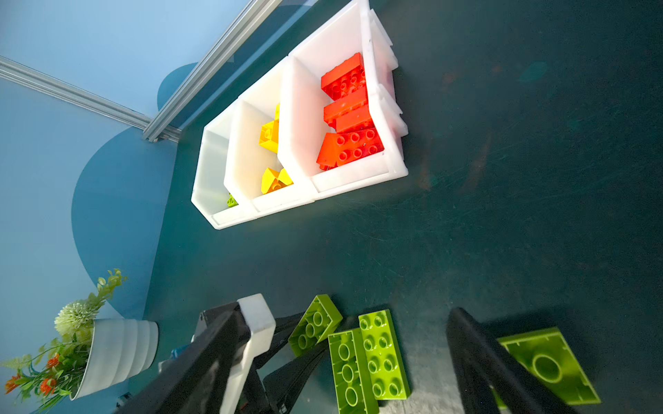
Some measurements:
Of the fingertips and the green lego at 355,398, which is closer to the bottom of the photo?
The green lego at 355,398

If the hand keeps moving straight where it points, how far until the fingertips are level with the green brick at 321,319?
105 mm

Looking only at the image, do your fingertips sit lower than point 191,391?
No

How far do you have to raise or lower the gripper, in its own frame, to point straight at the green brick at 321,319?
Down: 145 mm

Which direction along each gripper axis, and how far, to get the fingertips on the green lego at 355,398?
Right: 23 mm, down: 169 mm, forward: 48 mm

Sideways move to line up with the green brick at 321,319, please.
Left: 10 mm

